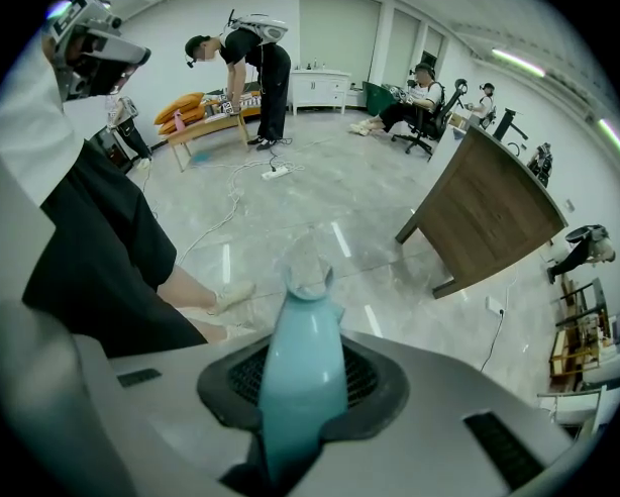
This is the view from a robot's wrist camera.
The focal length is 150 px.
front-most of point (267, 317), point (325, 198): point (267, 317)
farther-by point (331, 131) vs point (326, 181) (cm): 58.5
sensor-to-point (305, 125) distance (cm): 189.9
point (331, 131) → point (325, 198) length (cm): 142.1
